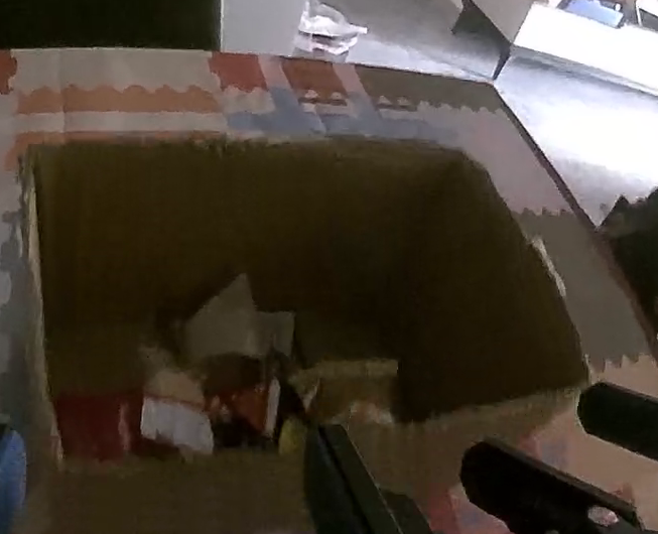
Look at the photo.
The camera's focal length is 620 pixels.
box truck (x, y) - Not in the image.
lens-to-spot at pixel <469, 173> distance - 334 millimeters.
